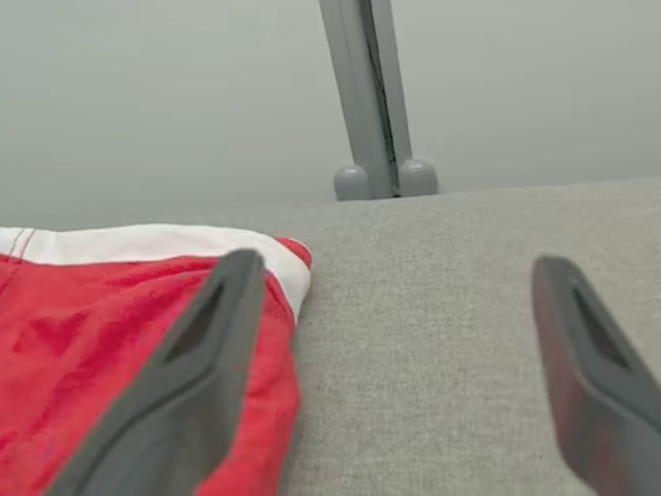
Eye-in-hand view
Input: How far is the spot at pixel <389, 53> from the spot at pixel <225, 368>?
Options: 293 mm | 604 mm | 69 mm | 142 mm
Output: 604 mm
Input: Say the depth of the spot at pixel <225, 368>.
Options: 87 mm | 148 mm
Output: 87 mm
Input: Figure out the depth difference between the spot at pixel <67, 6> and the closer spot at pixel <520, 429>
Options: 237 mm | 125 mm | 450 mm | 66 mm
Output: 450 mm
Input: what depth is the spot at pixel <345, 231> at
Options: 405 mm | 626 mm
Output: 405 mm
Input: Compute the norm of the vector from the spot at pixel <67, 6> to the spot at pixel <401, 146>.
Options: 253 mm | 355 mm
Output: 355 mm
